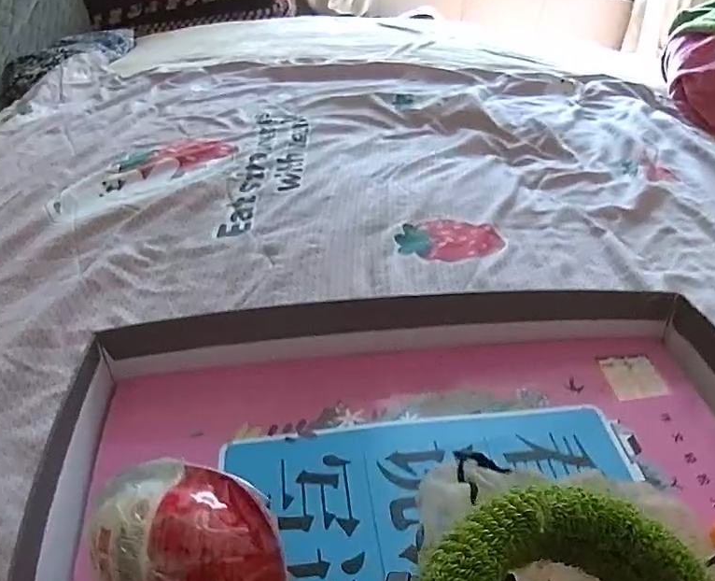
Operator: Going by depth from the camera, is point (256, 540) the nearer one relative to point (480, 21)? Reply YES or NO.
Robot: YES
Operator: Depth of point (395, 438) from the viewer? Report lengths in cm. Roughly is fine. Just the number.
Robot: 23
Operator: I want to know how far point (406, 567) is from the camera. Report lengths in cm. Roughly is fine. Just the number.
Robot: 18
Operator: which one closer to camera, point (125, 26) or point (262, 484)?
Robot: point (262, 484)
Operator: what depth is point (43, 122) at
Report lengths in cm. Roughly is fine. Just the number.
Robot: 64
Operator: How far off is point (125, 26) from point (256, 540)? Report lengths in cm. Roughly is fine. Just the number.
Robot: 184
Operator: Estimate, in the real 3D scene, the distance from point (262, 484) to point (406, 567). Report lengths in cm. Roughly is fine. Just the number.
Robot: 7
